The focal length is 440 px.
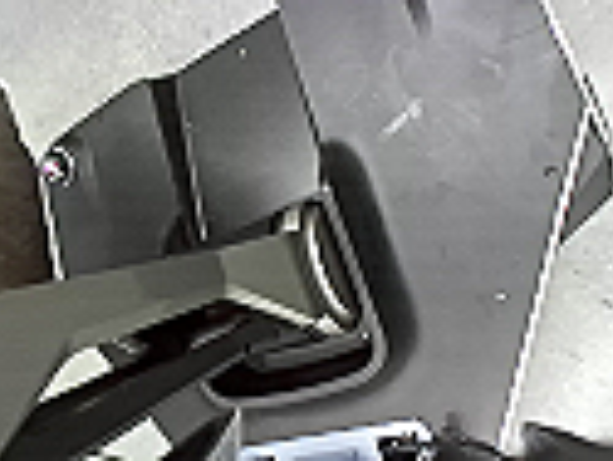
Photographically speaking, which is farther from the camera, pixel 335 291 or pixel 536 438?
pixel 335 291

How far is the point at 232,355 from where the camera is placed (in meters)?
0.287

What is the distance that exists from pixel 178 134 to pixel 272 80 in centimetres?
14.2

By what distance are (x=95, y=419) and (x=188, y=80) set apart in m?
0.484

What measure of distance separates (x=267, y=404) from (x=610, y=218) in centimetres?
51.5

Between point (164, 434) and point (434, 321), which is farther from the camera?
point (164, 434)

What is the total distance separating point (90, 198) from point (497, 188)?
0.502 meters

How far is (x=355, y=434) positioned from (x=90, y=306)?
29.3 cm

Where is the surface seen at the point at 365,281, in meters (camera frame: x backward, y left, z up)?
(-0.399, -0.053, -0.047)

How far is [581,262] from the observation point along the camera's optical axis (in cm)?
60.7

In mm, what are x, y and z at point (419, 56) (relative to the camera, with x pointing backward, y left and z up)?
(-402, -103, 160)

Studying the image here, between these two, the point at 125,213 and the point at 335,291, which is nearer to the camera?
the point at 335,291

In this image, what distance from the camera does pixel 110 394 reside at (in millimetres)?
205

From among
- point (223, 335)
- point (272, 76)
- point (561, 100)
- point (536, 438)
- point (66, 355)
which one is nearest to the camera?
point (536, 438)

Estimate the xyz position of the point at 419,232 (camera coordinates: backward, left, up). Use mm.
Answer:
(-388, -100, -2)

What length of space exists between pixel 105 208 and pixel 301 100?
0.297m

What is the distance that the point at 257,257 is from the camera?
1.055 feet

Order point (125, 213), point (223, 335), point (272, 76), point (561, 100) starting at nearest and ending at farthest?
point (223, 335)
point (561, 100)
point (272, 76)
point (125, 213)

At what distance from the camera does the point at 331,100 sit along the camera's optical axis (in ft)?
1.428

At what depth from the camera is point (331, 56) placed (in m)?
0.440

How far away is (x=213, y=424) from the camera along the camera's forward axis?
0.116 meters

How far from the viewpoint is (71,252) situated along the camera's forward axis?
62.3 cm

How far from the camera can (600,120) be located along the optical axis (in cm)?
34.7
